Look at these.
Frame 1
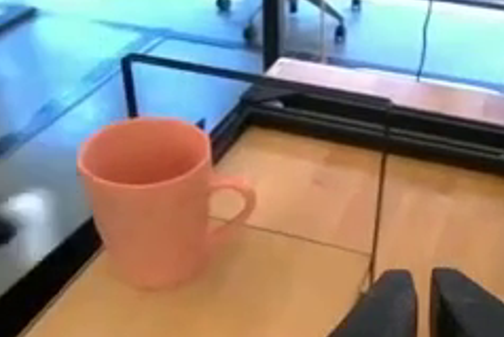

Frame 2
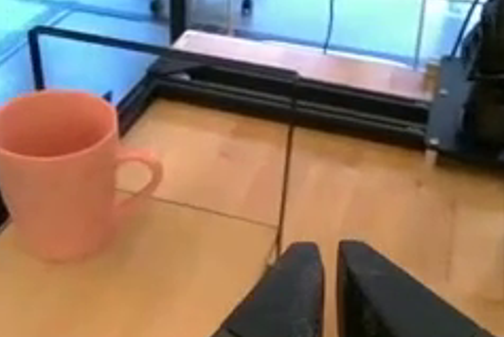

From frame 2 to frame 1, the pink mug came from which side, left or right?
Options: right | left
left
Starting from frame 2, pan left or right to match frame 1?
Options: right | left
left
